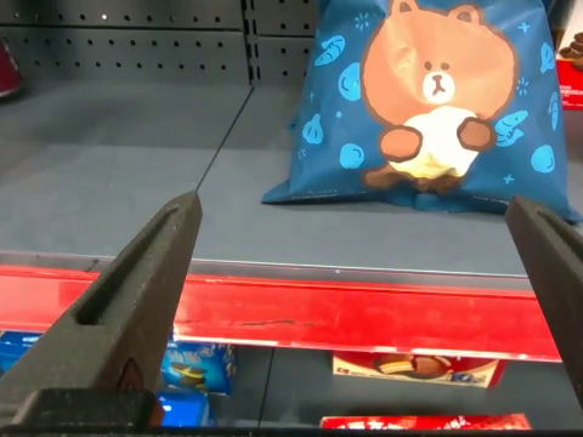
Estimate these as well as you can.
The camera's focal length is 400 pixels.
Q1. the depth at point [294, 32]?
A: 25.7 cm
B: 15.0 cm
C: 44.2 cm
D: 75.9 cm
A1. C

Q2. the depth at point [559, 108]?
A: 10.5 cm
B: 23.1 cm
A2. B

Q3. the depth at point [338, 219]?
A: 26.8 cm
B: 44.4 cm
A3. A

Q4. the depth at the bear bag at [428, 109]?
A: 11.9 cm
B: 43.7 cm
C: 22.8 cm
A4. C

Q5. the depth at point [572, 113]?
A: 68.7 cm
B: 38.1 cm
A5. B

